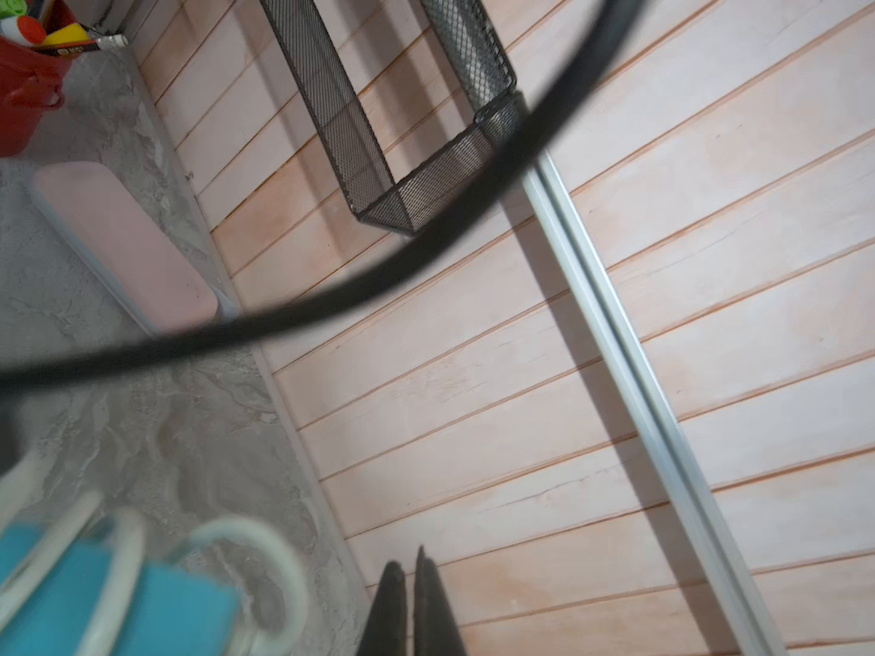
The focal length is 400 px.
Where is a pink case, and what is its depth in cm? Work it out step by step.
Location: (82, 198)
Opposite edges: (93, 271), (152, 221)
Size in pixels = √((152 - 93)² + (271 - 221)²) = 77 px
Physical size ≈ 7.0 cm
Distance from the camera = focal length · physical size / size in pixels = 400 · 7.0 / 77 = 36.4 cm
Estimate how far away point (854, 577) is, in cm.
32.7
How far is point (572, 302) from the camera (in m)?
0.387
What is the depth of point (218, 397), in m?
0.426
